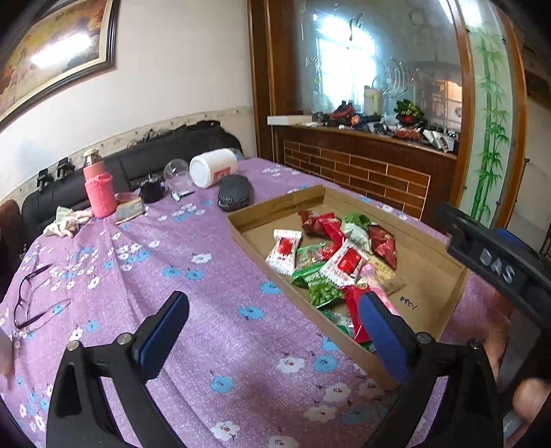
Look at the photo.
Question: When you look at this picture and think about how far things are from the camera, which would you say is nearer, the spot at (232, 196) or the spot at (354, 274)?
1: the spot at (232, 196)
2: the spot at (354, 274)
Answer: 2

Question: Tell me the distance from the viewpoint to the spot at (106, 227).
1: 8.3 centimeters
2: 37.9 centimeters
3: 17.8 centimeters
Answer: 2

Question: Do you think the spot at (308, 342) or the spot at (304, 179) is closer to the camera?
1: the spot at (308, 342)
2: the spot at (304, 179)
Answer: 1

